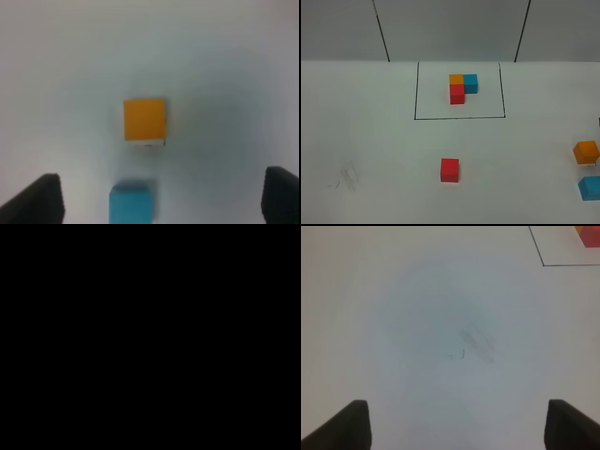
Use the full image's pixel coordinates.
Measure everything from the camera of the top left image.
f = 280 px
Looking at the orange block at pixel (144, 119), how wide is it? A rough figure will do. 4 centimetres
What depth would a depth sensor at the camera report for the orange block at pixel (144, 119)? A rough figure will do. 28 centimetres
